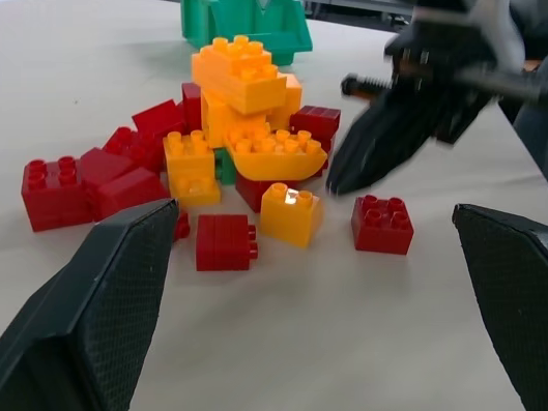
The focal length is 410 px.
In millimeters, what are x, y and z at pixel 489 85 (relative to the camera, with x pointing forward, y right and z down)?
(192, 106, -59)

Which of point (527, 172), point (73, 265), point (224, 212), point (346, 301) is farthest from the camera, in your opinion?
point (527, 172)

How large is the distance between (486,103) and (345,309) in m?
0.131

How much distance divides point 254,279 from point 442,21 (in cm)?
16.0

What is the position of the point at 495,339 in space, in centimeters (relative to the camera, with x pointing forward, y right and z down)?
(8.3, 4.6, 2.8)

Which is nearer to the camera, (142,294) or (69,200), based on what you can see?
(142,294)

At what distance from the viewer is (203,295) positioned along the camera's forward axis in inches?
7.40

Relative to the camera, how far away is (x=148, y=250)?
84mm

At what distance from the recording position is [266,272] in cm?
20.3

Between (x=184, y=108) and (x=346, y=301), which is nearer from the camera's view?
(x=346, y=301)

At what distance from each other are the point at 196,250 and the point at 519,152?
0.296m

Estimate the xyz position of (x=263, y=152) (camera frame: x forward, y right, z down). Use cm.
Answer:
(22.2, -0.5, -2.9)

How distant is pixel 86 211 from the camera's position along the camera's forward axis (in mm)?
215

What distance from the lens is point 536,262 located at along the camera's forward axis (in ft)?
0.229

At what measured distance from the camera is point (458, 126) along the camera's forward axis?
21.7 centimetres

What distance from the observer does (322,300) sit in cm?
19.2

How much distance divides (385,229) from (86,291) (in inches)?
6.77

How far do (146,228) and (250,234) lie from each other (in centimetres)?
13.0

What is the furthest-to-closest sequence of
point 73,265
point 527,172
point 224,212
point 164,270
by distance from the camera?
1. point 527,172
2. point 224,212
3. point 164,270
4. point 73,265

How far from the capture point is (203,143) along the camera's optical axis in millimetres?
241

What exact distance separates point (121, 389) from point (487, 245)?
78mm

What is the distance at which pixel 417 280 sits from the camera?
0.208m

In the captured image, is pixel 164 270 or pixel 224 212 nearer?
pixel 164 270
